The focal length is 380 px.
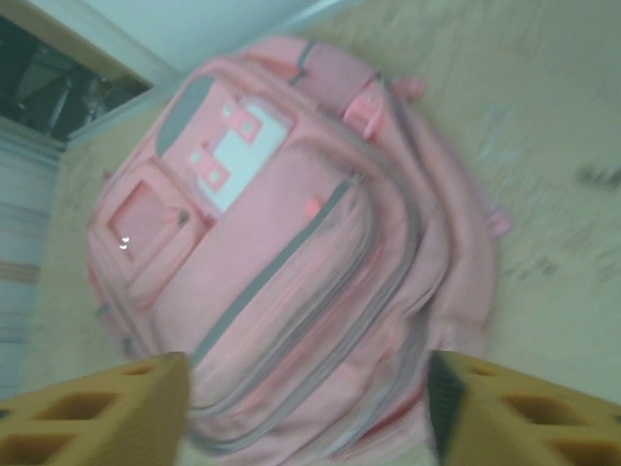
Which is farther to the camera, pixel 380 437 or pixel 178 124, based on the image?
pixel 178 124

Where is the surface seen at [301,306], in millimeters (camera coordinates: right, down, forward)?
(-7, 55, 286)

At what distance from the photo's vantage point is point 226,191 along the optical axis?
1.206 ft

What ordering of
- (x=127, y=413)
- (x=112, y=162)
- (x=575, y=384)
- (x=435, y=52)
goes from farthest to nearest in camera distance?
(x=112, y=162), (x=435, y=52), (x=575, y=384), (x=127, y=413)

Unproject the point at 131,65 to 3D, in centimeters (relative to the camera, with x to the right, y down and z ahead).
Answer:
(-29.8, -27.8, 62.9)

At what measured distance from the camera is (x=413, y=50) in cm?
36.9

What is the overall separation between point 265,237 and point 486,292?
177 mm

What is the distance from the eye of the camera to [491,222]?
0.30 meters

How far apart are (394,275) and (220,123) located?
24.0 cm

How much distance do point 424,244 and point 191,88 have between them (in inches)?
12.45

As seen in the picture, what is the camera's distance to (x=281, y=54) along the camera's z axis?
390 mm

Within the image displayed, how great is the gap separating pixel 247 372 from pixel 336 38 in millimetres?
360

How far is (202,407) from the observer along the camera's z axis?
11.36 inches

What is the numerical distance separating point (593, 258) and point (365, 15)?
325 mm

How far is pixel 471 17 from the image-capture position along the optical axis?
0.34 metres

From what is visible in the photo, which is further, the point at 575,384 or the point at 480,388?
the point at 575,384

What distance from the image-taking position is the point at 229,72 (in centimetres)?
40.4

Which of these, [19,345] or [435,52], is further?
[19,345]

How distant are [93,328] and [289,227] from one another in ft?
1.30

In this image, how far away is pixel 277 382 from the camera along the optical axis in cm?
28.1

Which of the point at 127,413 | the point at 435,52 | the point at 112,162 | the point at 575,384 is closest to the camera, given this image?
the point at 127,413

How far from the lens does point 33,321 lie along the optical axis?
63.3 cm

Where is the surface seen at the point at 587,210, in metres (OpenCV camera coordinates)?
(0.194, -0.016, 0.265)
